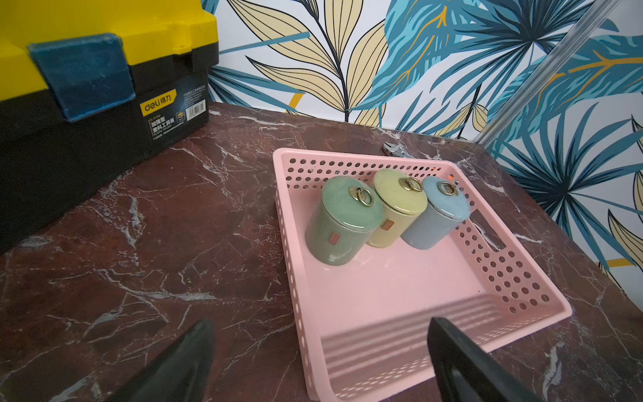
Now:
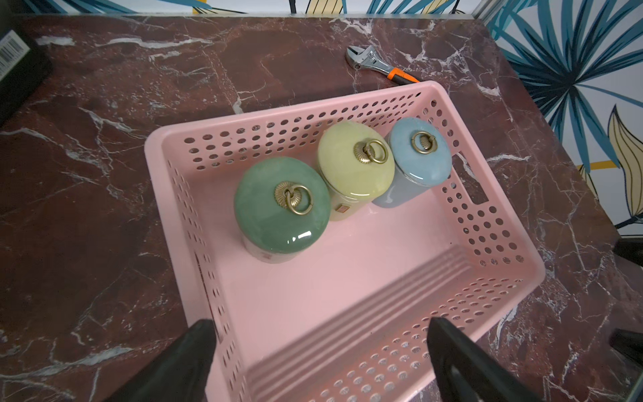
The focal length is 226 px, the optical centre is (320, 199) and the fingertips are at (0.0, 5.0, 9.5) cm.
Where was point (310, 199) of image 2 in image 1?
[372, 199]
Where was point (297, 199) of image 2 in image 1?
[364, 196]
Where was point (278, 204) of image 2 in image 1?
[351, 196]
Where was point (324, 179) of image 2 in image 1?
[377, 196]
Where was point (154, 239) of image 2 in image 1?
[245, 226]
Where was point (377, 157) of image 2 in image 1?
[415, 187]
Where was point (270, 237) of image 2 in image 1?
[344, 216]
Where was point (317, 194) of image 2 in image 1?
[375, 199]
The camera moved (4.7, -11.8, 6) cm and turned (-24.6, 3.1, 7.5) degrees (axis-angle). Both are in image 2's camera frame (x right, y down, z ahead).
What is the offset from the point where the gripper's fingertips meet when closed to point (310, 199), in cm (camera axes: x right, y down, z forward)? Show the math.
Same point in image 1: (372, 199)
Lens distortion: small
With the camera's turn undone = (372, 199) rotated by (24.6, -3.1, -7.5) degrees = (357, 89)
Parallax in y = 89 - 199 = -110 px
Pixels from centre = 89 - 199 = -110 px
Depth = (focal length × move down - pixels from centre × move ahead) / parallax = (226 × (-11.8) - (-110) × 6) / (-110) = (-2666.8 - (-660)) / (-110) = -2006.8 / (-110) = 18.2 cm
Right of the camera = (x - centre x) × depth / focal length = (310 - 320) × 18.2 / 226 = -0.8 cm
Down from the camera = (y - centre y) × depth / focal length = (199 - 199) × 18.2 / 226 = 0.0 cm
Offset = (right, down, depth) - fingertips = (-0.8, 0.0, 18.2) - (0.0, 5.0, 9.5) = (-0.8, -5.0, 8.7) cm
Between the fingers? no
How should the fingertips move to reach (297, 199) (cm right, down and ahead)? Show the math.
Same point in image 1: (364, 196)
Lens distortion: small
With the camera's turn undone = (364, 196) rotated by (24.6, -3.1, -7.5) degrees = (348, 87)
Parallax in y = 87 - 199 = -112 px
Pixels from centre = 87 - 199 = -112 px
Depth = (focal length × move down - pixels from centre × move ahead) / parallax = (226 × (-11.8) - (-112) × 6) / (-112) = (-2666.8 - (-672)) / (-112) = -1994.8 / (-112) = 17.8 cm
Right of the camera = (x - centre x) × depth / focal length = (297 - 320) × 17.8 / 226 = -1.8 cm
Down from the camera = (y - centre y) × depth / focal length = (199 - 199) × 17.8 / 226 = 0.0 cm
Offset = (right, down, depth) - fingertips = (-1.8, 0.0, 17.8) - (0.0, 5.0, 9.5) = (-1.8, -5.0, 8.3) cm
Between the fingers? no
